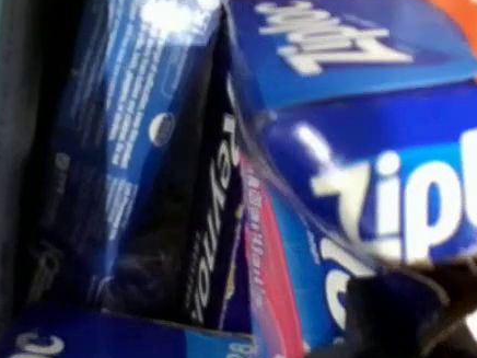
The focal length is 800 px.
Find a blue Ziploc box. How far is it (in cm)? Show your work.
Position in the image: (121, 148)
Endpoints: (61, 100), (199, 121)
Apparent size = sqrt((199 - 61)**2 + (121 - 100)**2) = 140 px
True size ~ 4.8 cm
Depth = focal length * true size / apparent size = 800 * 4.8 / 140 = 27.4 cm
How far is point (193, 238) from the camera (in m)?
0.307
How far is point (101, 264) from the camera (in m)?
0.293
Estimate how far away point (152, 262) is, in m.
0.307
